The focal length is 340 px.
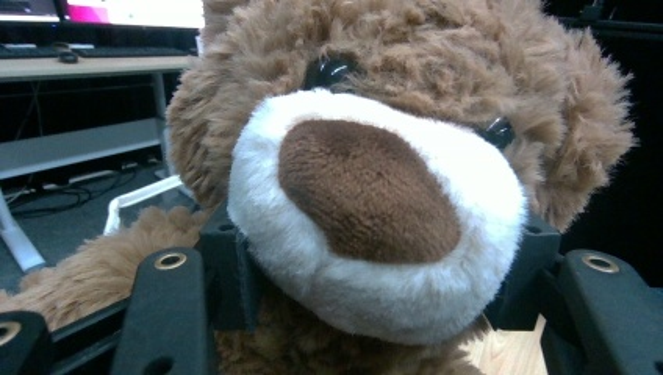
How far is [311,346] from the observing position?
0.277 ft

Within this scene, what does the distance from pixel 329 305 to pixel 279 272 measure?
0.01 metres

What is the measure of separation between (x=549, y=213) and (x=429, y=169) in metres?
0.06

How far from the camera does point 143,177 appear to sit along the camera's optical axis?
2.04 m

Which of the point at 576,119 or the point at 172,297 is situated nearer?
the point at 172,297

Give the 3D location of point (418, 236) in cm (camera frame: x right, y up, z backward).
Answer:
(1.7, -0.9, -6.6)

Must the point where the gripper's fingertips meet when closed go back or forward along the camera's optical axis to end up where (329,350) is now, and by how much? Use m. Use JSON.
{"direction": "back", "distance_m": 0.028}

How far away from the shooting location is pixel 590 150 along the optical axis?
0.09 metres

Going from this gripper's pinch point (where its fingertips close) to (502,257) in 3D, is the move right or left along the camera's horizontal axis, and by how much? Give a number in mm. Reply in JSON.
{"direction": "right", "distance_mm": 25}

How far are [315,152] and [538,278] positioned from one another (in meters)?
0.06

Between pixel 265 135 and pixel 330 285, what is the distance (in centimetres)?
3.6

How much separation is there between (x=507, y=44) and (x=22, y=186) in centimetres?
228.5

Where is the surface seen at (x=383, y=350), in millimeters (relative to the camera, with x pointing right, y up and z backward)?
(13, -40, -84)

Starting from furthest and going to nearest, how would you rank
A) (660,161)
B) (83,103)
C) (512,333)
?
(83,103), (660,161), (512,333)

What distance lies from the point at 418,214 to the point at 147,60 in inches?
66.40

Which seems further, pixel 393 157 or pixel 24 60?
pixel 24 60

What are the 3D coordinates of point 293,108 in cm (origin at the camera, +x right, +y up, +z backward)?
(-0.9, 1.9, -7.9)

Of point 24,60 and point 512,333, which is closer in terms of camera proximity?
point 512,333

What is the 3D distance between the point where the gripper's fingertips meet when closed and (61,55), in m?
1.53

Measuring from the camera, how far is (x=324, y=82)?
0.09m

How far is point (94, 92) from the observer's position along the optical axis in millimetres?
1642

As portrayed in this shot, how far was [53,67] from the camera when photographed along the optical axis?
112.6 cm

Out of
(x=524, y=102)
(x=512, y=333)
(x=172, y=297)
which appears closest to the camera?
(x=172, y=297)

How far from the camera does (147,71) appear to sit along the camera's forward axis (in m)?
1.33

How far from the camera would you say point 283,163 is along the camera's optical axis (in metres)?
0.07

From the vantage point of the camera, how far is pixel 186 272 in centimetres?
6.8

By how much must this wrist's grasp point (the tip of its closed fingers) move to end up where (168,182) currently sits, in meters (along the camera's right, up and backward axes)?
(-0.168, 0.013, -0.215)
